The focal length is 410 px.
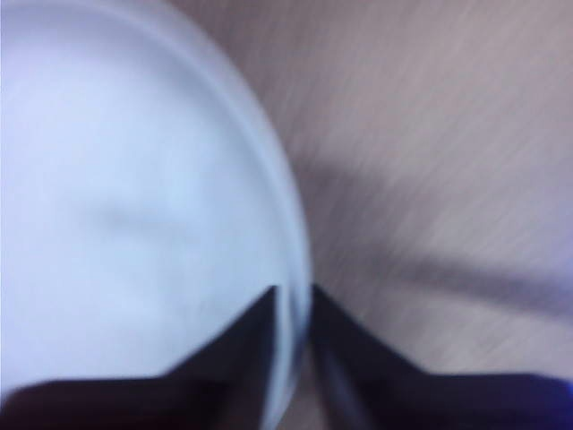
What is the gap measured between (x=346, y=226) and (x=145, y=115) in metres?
0.081

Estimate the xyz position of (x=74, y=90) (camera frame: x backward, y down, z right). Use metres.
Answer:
(-0.148, -0.045, -0.079)

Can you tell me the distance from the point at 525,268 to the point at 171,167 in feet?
0.395

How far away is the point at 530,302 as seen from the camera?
4.88 inches

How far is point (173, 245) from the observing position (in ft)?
0.498

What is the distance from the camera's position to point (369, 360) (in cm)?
8.3

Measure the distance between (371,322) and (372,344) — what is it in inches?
2.22

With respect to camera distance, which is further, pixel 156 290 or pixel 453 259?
pixel 156 290

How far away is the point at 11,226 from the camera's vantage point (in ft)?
0.546

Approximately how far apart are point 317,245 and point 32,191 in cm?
11.4

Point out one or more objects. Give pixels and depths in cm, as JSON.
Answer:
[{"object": "blue plate", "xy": [135, 197], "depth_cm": 15.1}]

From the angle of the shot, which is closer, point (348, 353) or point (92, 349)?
point (348, 353)

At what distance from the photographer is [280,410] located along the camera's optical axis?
159mm

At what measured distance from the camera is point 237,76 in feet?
0.479

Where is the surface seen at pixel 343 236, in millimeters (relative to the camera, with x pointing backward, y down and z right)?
(-143, 7, 18)

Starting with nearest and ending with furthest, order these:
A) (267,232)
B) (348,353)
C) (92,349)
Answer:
(348,353) < (267,232) < (92,349)

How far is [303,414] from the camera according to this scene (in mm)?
162

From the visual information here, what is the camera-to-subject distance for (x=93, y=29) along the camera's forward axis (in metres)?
0.142
